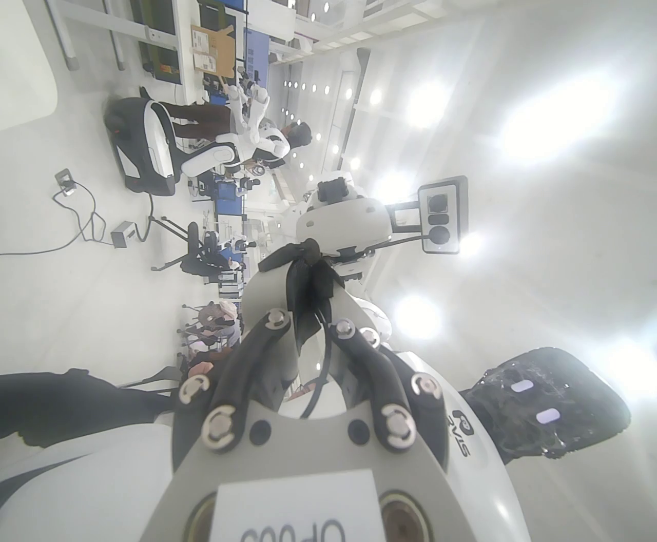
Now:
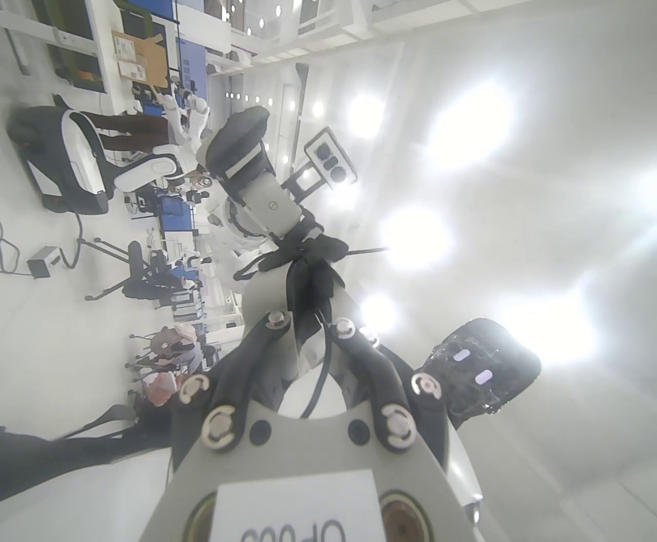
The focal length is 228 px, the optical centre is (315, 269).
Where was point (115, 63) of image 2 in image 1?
[191, 56]
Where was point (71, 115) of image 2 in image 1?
[152, 105]
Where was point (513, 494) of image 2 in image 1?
[551, 540]
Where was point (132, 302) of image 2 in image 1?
[187, 276]
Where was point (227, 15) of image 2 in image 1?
[293, 1]
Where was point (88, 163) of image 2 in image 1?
[162, 149]
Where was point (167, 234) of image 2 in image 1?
[220, 217]
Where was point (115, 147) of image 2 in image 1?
[184, 134]
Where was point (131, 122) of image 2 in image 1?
[199, 111]
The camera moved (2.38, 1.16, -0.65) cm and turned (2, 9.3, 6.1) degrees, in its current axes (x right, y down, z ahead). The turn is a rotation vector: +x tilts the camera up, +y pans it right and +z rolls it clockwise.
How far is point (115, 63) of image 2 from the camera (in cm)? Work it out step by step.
In image 1: (191, 56)
Lens distortion: small
With the camera's turn undone = (191, 56) rotated by (-2, -9.3, -6.1) degrees = (119, 64)
Shift in x = 119 - 115 = 4 px, too small to triangulate
Depth ≈ 141.6 cm
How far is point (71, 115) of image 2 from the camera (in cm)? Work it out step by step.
In image 1: (152, 105)
Lens distortion: small
With the camera's turn undone = (152, 105) rotated by (-2, -9.3, -6.1) degrees = (74, 116)
Shift in x = 74 - 71 = 3 px, too small to triangulate
Depth ≈ 160.0 cm
